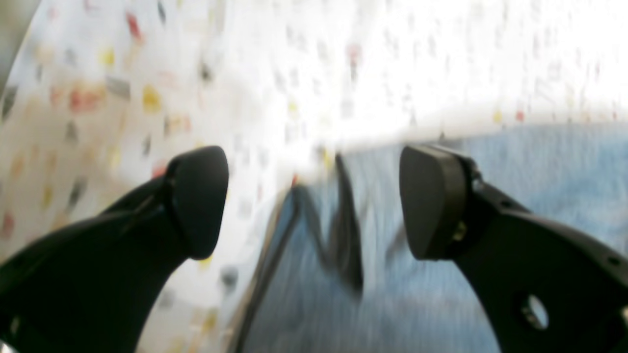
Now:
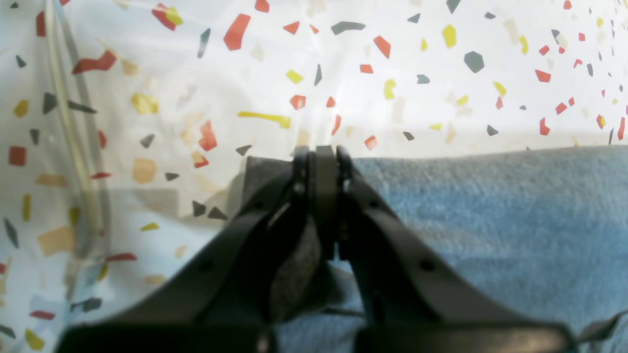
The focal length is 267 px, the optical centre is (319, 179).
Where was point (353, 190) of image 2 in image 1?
on the gripper
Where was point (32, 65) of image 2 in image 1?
out of view
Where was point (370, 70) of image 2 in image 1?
out of view
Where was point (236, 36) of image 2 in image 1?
out of view
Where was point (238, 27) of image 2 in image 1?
out of view
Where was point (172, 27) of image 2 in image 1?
out of view
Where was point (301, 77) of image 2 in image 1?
out of view
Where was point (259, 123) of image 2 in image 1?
out of view
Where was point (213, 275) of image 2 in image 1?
on the gripper
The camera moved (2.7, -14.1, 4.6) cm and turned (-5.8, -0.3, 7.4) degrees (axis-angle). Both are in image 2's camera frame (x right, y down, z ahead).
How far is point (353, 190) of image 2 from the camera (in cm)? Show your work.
Match in image 1: it moves with the camera, so can't triangulate
Depth by eye ≈ 9.5 cm
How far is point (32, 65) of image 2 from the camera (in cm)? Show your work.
Match in image 1: out of view, so can't triangulate
Depth by eye ≈ 12.8 cm
